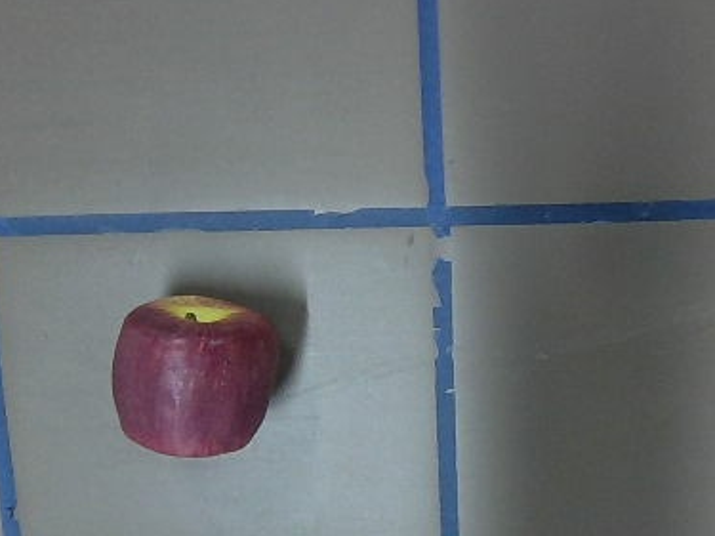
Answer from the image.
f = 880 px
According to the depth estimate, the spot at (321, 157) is 45.3 centimetres from the camera.
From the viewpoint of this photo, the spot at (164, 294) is 47.4 centimetres away.
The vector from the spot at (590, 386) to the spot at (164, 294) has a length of 22.7 centimetres.
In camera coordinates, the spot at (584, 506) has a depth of 45.7 centimetres.
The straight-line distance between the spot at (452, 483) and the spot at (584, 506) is 7.2 centimetres.
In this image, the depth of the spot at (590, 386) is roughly 44.9 centimetres.
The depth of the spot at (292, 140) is 45.4 centimetres.
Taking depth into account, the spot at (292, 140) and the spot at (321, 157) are 1.6 centimetres apart.
